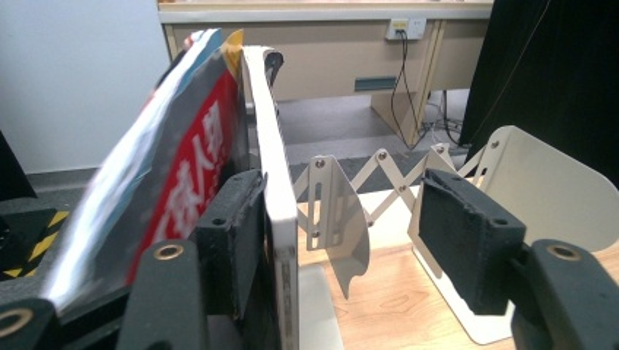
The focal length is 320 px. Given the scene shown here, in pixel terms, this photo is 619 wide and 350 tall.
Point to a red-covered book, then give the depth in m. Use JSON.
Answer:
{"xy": [186, 166], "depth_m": 0.128}

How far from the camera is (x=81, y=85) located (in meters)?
1.300

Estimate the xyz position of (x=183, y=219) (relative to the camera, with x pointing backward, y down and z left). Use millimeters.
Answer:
(-124, 18, 49)

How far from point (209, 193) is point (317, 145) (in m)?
1.718

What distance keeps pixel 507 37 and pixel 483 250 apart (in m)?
1.525

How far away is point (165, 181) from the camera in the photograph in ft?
0.373

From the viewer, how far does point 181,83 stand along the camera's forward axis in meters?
0.130

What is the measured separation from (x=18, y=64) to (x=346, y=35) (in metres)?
1.321

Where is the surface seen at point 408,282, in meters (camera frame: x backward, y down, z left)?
(-0.375, 0.129, -0.118)

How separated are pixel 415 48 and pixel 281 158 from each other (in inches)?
64.09

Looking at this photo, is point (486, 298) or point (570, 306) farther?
point (486, 298)

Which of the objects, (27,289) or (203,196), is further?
(27,289)

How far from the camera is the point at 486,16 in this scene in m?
1.494

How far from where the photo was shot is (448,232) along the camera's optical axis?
0.084 metres

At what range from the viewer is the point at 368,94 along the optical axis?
1613 millimetres

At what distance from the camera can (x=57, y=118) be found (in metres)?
1.357

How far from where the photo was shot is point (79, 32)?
1193 millimetres

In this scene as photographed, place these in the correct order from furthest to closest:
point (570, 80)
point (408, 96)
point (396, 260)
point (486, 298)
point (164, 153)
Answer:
point (408, 96) > point (570, 80) > point (396, 260) > point (164, 153) > point (486, 298)
